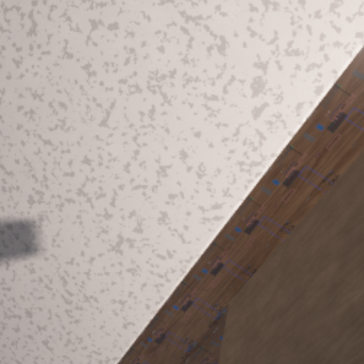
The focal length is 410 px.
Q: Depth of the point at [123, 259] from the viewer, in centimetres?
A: Approximately 26.3cm
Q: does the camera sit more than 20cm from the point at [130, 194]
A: Yes
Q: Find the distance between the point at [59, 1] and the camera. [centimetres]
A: Approximately 21.0cm
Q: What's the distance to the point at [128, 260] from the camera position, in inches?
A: Approximately 10.3in
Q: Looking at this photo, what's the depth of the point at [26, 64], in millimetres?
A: Approximately 227mm
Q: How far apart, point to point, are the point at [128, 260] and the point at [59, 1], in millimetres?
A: Approximately 157mm
